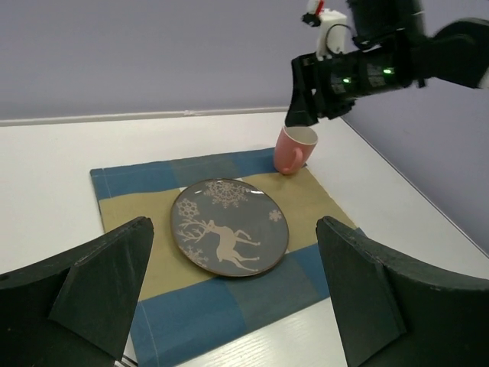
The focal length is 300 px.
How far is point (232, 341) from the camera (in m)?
0.41
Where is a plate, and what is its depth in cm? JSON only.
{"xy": [230, 228], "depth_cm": 52.9}
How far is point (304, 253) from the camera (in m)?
0.54
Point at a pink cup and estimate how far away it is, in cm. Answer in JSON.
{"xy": [298, 141], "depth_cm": 65.7}
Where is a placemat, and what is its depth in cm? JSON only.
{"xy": [192, 310], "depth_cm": 41.5}
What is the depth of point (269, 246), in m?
0.52
